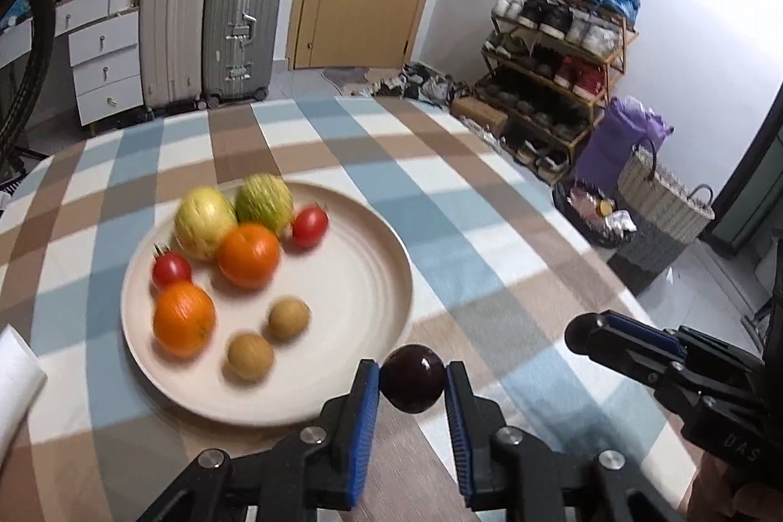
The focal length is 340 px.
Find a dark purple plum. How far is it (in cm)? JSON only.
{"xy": [413, 386], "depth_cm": 11.7}
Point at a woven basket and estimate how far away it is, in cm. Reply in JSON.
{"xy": [664, 201], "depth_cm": 77.7}
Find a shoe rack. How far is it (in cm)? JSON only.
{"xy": [559, 58], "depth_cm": 119.9}
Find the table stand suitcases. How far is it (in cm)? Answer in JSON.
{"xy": [239, 30], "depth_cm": 103.5}
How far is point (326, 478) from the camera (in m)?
0.07
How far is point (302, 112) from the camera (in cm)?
41.1
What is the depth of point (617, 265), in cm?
100.9
